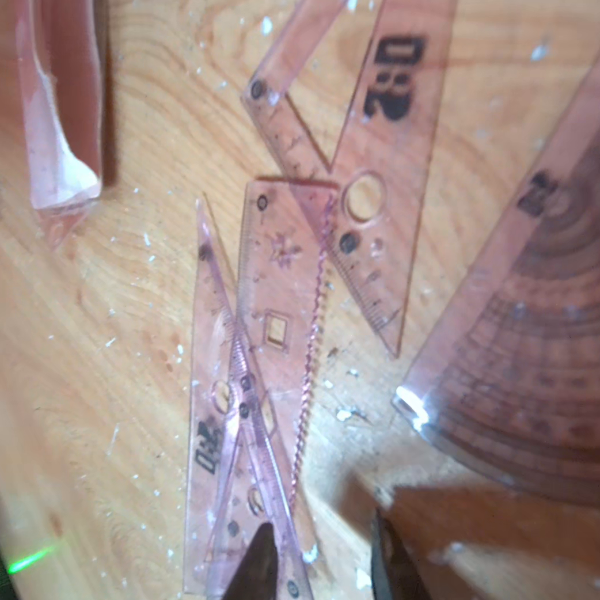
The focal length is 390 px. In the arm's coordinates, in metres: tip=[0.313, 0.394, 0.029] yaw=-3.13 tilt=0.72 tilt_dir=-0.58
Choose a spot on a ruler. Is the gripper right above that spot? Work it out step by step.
Ruler: pixel (287, 272)
Where the gripper would land: (349, 523)
Error right in the picture ~ -0.019 m
Error up in the picture ~ 0.062 m
Picture right, in the arm's axes = (cos(yaw), sin(yaw)) = (cos(-3.13), sin(-3.13)) = (-1.000, -0.012)
Picture up, in the arm's axes = (-sin(yaw), cos(yaw)) = (0.012, -1.000)
Move = error right * picture right + error up * picture up = -0.019 * (-1.000, -0.012) + 0.062 * (0.012, -1.000) = (0.020, -0.062) m
New position = tip + move = (0.313, 0.394) + (0.020, -0.062) = (0.333, 0.332) m
Length of the move = sqrt(0.020**2 + (-0.062)**2) = 0.065 m
Lined up (within 0.02 m)? 0.065 >= 0.02, so no
